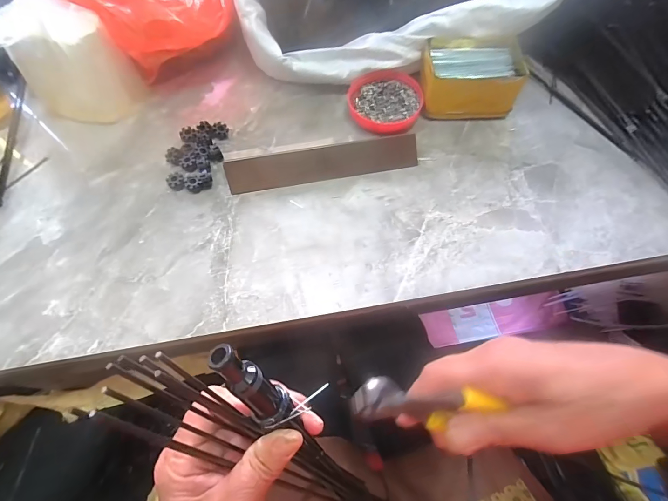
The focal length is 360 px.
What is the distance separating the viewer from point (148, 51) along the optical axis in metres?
0.429

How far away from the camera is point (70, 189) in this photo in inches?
16.36

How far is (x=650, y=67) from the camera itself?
0.423 meters

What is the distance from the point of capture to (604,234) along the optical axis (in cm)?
37.5

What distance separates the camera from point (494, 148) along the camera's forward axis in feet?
1.406

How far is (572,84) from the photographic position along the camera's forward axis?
0.476m

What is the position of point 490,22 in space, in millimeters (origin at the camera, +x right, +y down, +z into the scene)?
(181, -264, 414)

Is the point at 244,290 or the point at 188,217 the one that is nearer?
the point at 244,290

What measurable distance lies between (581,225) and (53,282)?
0.553 metres

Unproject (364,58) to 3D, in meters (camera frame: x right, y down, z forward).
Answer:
(0.037, -0.233, 0.433)

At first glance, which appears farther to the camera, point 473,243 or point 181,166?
point 181,166

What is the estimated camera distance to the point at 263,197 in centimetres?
40.6

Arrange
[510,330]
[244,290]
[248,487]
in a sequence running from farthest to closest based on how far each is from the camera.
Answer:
[510,330], [244,290], [248,487]

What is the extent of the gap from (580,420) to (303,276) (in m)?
0.244

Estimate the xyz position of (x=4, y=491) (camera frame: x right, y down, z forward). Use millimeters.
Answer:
(-426, 312, 464)

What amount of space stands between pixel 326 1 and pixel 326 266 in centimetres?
35.4

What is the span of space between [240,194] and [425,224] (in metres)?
0.210

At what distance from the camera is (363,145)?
40.8cm

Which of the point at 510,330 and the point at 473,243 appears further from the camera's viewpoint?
the point at 510,330

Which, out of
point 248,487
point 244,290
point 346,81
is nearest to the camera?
point 248,487

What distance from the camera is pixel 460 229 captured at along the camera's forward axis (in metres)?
0.381

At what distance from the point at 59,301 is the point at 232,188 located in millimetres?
205

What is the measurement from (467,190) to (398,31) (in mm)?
215
